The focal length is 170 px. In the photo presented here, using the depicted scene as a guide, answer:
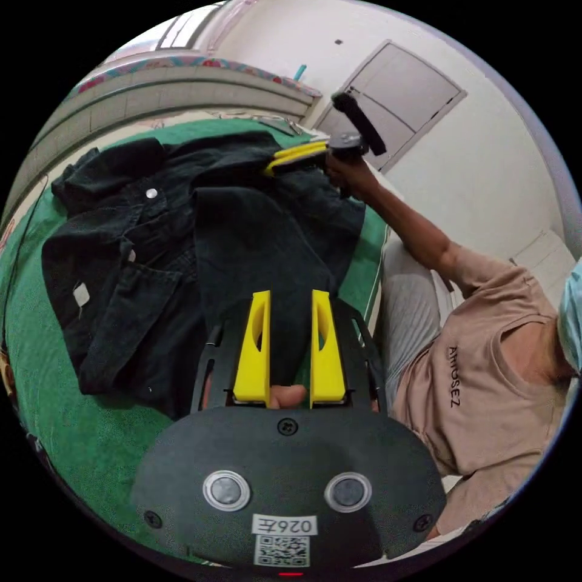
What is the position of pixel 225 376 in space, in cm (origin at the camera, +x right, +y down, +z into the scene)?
(-3.0, 3.5, 6.7)

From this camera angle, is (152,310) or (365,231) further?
(365,231)

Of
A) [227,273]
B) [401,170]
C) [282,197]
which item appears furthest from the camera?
[401,170]

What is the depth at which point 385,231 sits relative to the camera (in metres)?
0.556

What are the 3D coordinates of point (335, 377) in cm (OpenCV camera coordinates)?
(1.8, 3.5, 6.8)

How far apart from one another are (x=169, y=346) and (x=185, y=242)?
0.483ft

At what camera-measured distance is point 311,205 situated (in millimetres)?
384

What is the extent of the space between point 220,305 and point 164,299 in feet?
0.231

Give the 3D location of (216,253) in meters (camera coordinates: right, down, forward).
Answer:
(-0.113, -0.062, 0.224)

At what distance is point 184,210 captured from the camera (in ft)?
0.743

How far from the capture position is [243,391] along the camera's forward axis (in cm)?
6.2

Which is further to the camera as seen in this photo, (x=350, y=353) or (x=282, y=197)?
(x=282, y=197)

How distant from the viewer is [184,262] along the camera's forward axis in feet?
0.653

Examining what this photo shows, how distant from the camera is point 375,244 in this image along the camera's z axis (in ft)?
1.534

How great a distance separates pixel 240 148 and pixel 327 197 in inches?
11.66

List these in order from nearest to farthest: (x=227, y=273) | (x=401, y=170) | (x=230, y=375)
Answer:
(x=230, y=375) → (x=227, y=273) → (x=401, y=170)

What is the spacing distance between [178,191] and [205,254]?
0.165m

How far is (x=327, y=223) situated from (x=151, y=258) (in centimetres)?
36.2

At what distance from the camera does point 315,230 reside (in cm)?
35.3

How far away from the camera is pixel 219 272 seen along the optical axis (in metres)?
0.218

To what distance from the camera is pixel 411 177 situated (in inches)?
64.26

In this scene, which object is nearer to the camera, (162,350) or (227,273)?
(162,350)

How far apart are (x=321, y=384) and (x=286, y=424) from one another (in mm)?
24
